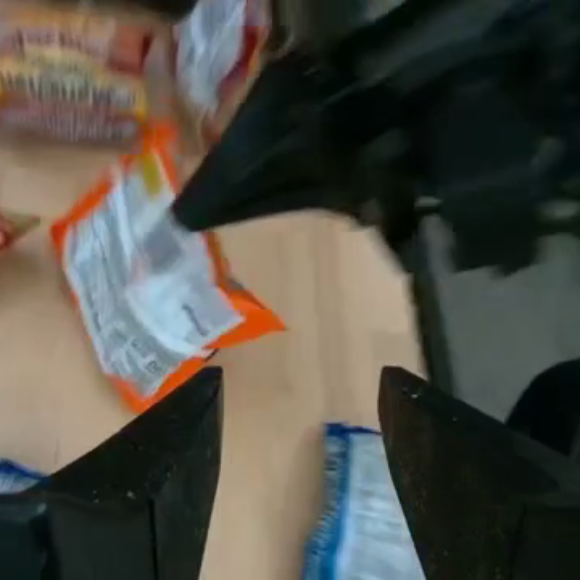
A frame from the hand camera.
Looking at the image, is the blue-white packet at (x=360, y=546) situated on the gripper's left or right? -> right
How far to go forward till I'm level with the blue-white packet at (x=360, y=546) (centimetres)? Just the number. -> 13.7
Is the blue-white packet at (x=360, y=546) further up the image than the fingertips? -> no
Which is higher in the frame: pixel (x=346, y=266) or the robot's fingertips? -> pixel (x=346, y=266)
